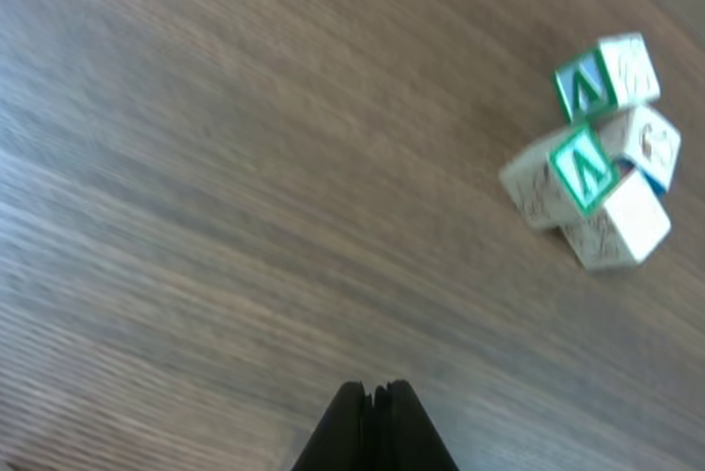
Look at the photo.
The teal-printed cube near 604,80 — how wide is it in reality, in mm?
Maybe 28 millimetres.
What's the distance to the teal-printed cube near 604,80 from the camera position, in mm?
The camera is 211 millimetres from the teal-printed cube near 604,80.
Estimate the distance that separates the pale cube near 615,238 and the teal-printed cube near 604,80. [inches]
Around 2.7 inches.
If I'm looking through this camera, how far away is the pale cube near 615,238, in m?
I'd say 0.199 metres.
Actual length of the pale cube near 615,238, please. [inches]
1.6 inches or so.
